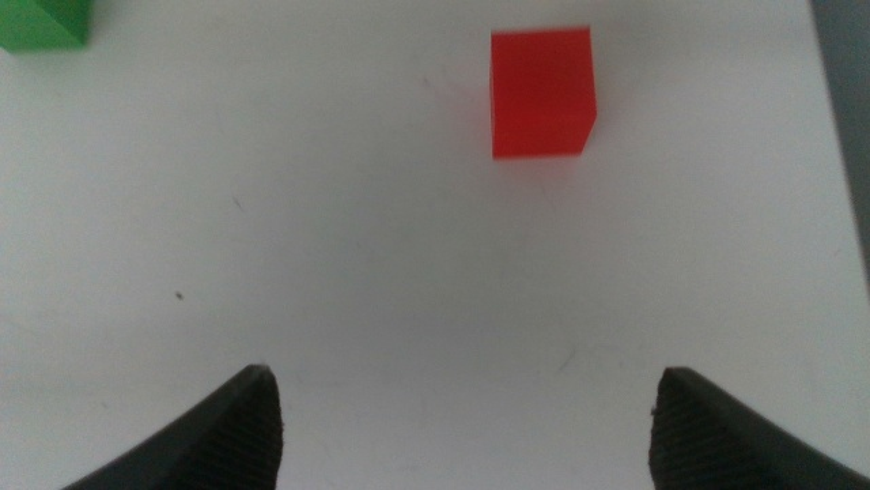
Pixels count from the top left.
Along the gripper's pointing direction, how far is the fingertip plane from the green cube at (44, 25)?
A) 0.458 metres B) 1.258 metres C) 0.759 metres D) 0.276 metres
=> D)
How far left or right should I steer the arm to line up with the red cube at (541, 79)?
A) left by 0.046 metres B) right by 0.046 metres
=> B)
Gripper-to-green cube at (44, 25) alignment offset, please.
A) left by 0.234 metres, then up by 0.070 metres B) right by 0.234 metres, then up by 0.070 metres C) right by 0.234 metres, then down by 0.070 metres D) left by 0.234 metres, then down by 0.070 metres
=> A)
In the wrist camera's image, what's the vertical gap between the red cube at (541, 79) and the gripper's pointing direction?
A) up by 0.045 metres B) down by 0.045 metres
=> A)
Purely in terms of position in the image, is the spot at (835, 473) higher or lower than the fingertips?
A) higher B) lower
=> B)
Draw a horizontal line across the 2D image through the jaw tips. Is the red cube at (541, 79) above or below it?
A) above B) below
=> A)
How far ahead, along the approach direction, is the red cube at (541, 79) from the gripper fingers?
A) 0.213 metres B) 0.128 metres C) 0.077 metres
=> A)
